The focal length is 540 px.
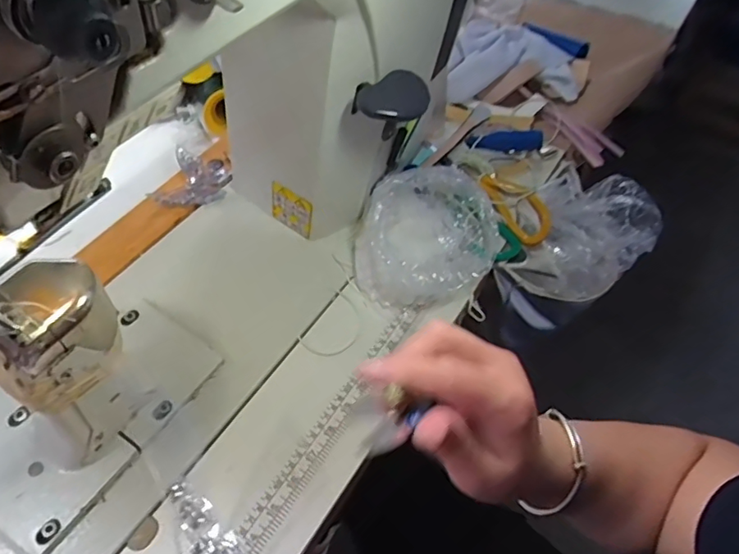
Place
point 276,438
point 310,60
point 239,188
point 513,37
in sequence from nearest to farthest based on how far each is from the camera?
point 310,60, point 276,438, point 239,188, point 513,37

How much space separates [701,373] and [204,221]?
1.316 metres

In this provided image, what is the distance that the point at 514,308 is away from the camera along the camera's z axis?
63.4 cm

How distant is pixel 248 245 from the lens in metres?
0.555

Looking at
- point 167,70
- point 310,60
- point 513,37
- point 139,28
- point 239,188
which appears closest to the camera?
point 139,28

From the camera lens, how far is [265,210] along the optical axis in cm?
57.9

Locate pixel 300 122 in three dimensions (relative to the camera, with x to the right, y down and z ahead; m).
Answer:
(-0.058, -0.130, 0.453)

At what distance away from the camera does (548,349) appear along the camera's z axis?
1351 millimetres

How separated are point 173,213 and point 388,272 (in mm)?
241

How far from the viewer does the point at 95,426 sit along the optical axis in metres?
0.420

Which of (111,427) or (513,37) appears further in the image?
(513,37)

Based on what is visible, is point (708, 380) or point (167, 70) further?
point (708, 380)

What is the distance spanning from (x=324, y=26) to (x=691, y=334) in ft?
4.136

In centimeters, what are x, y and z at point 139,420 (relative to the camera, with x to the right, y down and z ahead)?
(-19.0, 11.9, 44.3)

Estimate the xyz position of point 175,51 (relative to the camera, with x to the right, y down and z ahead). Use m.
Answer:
(-0.084, -0.097, 0.231)

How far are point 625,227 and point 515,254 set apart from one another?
125mm

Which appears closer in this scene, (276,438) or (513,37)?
(276,438)

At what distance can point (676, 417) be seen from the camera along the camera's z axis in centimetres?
147.7

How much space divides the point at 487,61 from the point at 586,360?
2.880 feet

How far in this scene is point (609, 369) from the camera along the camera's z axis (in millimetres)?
1353

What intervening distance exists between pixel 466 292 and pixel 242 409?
0.251 metres

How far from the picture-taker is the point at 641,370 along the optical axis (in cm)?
134.8

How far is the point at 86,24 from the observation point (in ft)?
0.523
